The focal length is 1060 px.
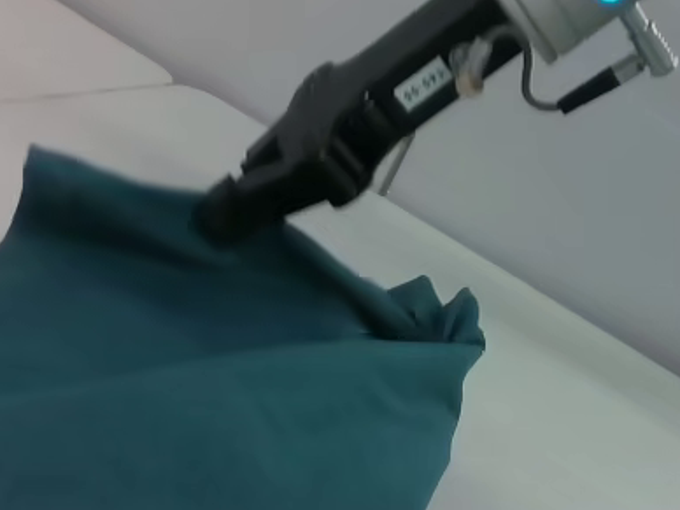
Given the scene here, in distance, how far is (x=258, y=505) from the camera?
395 mm

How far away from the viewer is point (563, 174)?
776mm

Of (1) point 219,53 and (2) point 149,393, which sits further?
(1) point 219,53

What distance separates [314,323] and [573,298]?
316 mm

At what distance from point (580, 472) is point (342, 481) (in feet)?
0.59

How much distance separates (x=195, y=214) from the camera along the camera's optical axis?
51.1 centimetres

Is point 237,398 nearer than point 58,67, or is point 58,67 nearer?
point 237,398

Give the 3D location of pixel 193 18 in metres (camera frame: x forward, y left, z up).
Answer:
(0.851, 0.113, 0.183)

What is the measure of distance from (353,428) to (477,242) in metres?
0.37

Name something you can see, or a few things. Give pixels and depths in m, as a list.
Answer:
- shirt [118, 481]: 0.376 m

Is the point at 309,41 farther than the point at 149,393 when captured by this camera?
Yes

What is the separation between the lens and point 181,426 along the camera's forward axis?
41.5 cm

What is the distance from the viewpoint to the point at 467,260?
2.567ft

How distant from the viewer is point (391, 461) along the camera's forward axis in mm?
459

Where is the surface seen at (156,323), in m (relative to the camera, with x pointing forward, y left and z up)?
(0.486, 0.082, -0.031)

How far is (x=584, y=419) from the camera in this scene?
62.1 centimetres

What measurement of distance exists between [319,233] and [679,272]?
269mm

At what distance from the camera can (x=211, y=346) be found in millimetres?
489
